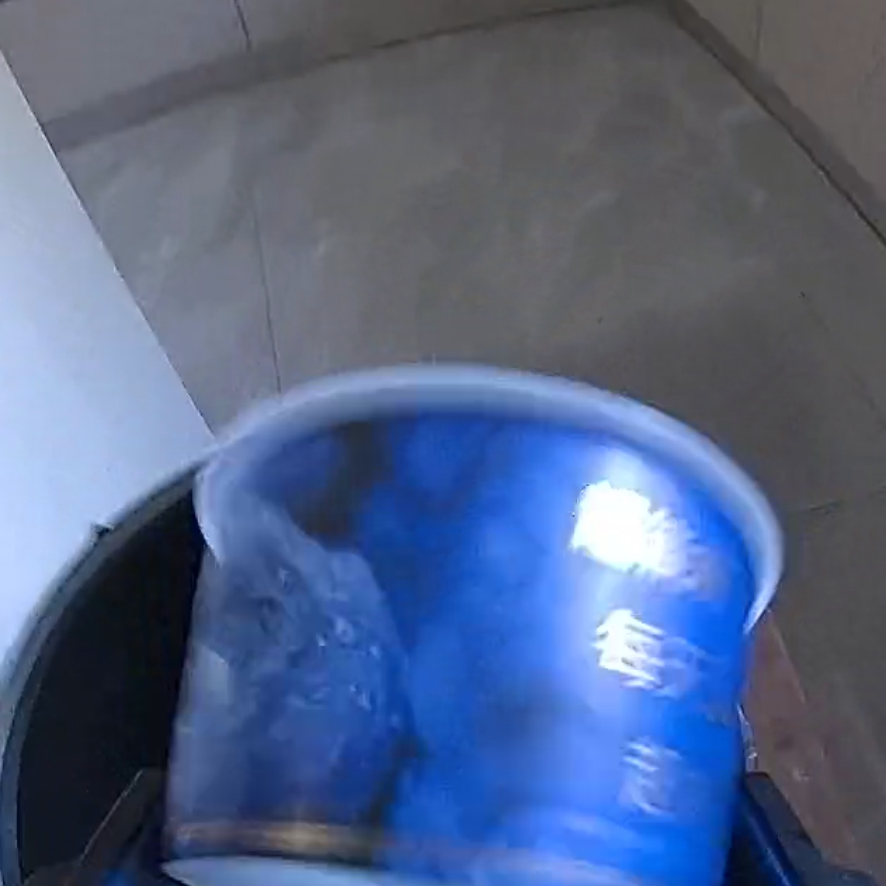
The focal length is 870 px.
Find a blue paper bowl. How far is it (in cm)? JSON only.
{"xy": [482, 600], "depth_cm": 8.3}
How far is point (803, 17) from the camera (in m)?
1.072
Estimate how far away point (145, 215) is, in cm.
144.7
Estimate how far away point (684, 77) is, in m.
1.421
